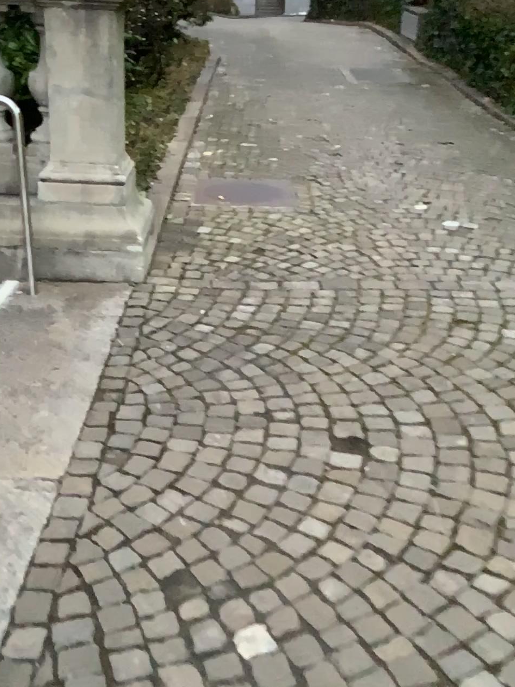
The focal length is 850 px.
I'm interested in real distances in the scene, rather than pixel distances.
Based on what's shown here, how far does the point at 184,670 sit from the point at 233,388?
1.39 metres

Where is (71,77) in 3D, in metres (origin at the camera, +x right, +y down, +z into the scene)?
(-0.88, -1.26, 3.94)

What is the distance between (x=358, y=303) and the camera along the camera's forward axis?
4036 millimetres

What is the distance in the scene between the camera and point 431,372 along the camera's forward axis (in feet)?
11.2

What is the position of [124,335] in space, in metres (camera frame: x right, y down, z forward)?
(-0.57, -0.03, 3.62)

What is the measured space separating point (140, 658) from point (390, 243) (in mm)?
3276

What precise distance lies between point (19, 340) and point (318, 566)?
70.3 inches

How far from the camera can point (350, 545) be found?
7.95ft

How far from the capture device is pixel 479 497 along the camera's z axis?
8.66 feet

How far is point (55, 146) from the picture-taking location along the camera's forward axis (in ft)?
13.3

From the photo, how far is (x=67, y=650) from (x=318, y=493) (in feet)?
3.06

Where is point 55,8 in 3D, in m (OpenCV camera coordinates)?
(-0.93, -1.54, 3.80)

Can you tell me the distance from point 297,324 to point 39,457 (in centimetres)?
147

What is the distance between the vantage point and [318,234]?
494cm

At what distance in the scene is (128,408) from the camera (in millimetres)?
3059

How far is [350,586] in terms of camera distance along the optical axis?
2271 millimetres

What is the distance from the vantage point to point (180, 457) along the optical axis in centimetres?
280
